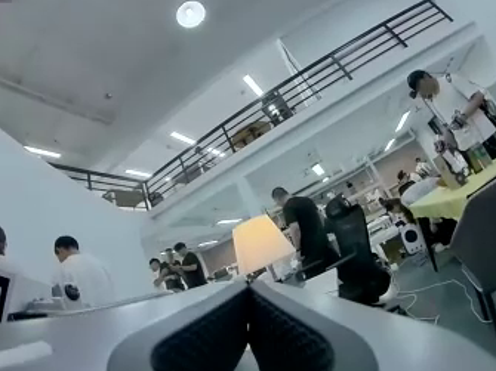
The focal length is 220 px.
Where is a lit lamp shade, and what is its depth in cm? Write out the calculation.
Position in the image: (261, 244)
Endpoints: (245, 220), (268, 265)
Apparent size = √((268 − 245)² + (265 − 220)²) = 51 px
Actual size ≈ 16.8 cm
Depth = focal length × actual size ÷ apparent size = 220 × 16.8 ÷ 51 = 72.5 cm
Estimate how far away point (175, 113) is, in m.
5.31
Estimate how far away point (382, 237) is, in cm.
314.3
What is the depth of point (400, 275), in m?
2.23
